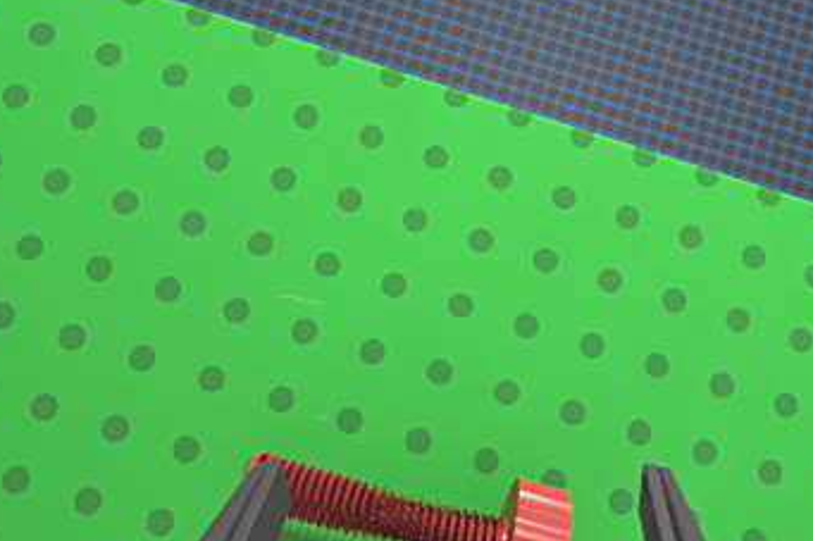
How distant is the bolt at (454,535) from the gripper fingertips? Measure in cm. Roughly 11.1 cm.
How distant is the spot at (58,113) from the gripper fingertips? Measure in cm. Roughly 24.0 cm.
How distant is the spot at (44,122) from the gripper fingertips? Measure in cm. Roughly 24.2 cm.
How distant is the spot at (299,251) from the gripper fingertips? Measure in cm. Roughly 16.4 cm.
